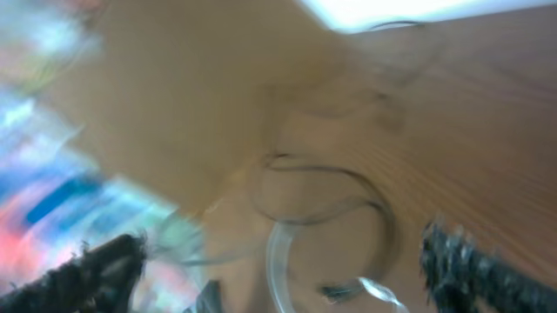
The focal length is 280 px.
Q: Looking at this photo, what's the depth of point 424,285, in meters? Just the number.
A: 0.298
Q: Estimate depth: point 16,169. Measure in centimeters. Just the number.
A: 80.5
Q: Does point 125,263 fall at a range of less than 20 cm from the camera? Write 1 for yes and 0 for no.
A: 1
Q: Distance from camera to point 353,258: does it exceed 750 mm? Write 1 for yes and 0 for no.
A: 0
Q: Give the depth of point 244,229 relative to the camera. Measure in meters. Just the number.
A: 0.705
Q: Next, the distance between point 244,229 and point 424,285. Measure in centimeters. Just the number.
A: 47.2
